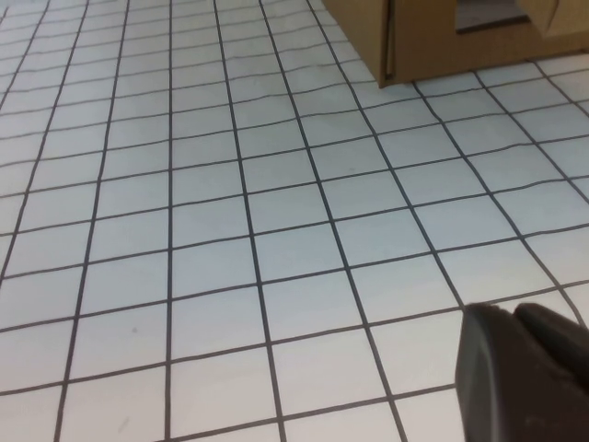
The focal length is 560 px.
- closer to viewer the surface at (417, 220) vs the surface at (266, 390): The surface at (266, 390)
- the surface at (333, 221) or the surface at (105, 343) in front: The surface at (105, 343)
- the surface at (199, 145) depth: 38.6 cm
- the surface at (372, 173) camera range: 34.4 cm
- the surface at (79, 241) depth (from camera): 32.4 cm
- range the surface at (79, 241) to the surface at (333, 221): 14.6 cm
